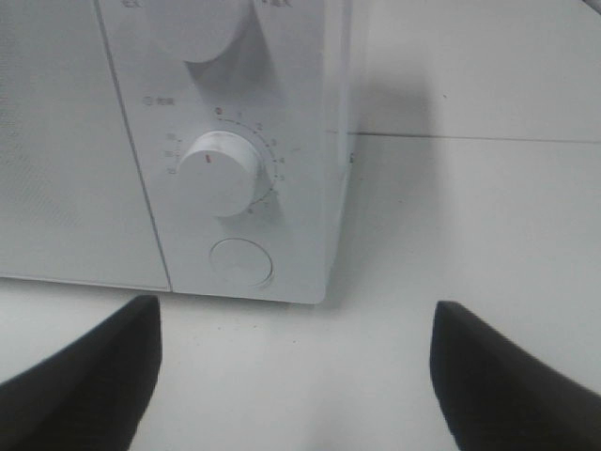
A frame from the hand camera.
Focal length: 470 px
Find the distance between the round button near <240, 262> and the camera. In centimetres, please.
26.0 cm.

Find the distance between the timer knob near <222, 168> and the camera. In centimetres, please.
20.5 cm.

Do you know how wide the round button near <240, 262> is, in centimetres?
3.5 cm.

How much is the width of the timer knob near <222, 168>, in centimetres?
3.6 cm.

